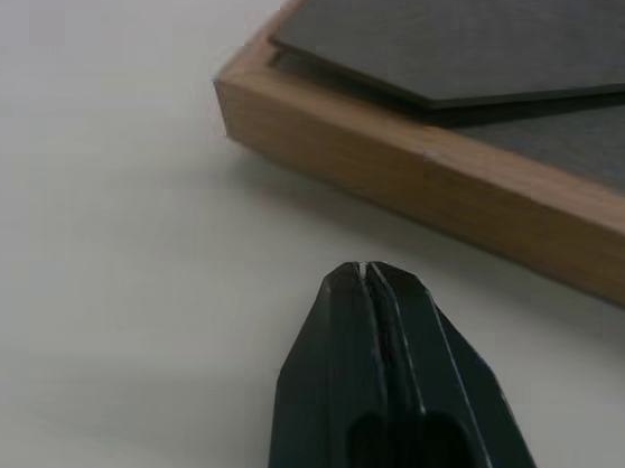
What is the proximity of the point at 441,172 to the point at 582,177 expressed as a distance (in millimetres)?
32

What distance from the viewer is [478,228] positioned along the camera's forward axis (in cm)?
10.0

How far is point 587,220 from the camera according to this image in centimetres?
8.8

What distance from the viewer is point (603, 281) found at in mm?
93

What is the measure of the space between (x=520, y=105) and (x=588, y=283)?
0.043 meters

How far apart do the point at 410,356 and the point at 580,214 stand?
53 mm

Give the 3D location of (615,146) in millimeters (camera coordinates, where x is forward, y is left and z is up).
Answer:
(94, -65, 19)

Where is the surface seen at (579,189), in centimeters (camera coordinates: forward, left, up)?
(9.2, -5.6, 0.9)

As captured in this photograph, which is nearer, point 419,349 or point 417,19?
point 419,349

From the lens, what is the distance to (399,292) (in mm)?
74

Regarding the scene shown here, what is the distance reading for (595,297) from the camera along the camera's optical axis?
0.331 feet

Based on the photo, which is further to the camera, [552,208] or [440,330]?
[552,208]

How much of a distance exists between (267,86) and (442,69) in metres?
0.042

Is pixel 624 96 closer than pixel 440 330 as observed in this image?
No

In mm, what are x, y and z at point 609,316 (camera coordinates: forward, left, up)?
(99, -68, -19)

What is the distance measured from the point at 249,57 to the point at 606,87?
0.087 metres

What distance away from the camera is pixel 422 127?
103mm

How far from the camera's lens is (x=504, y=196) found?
0.093 m

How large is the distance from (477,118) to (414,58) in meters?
0.020

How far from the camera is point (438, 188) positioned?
100 millimetres

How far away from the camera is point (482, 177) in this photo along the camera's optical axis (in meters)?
0.094
